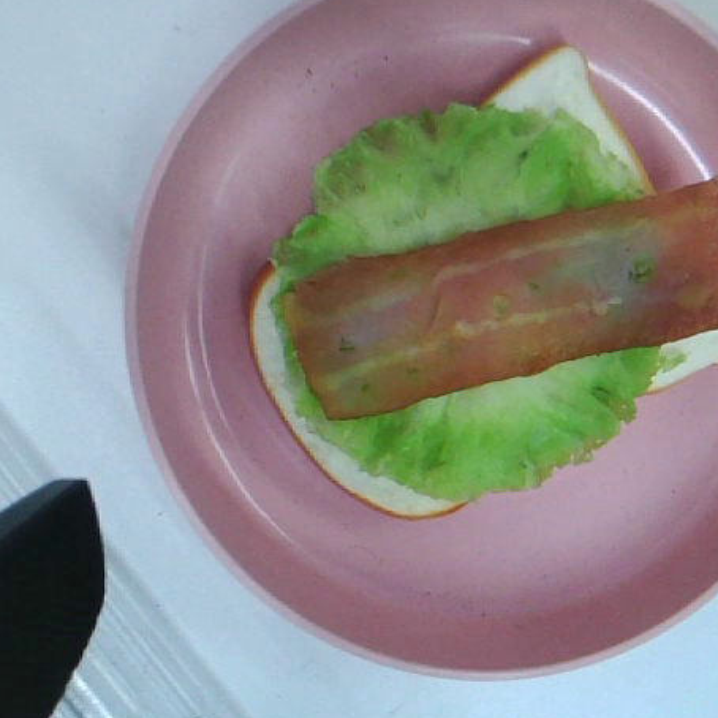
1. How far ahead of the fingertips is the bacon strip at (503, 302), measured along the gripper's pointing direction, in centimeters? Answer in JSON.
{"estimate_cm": 10.4}
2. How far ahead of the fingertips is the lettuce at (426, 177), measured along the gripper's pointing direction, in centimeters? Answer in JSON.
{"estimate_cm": 12.0}
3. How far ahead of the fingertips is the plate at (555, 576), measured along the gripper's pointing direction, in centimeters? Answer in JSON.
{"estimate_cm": 10.9}
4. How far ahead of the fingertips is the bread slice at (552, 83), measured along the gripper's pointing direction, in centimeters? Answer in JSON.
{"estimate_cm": 13.4}
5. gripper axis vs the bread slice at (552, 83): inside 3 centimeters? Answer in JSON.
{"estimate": false}
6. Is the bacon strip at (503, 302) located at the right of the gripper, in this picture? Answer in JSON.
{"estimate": true}
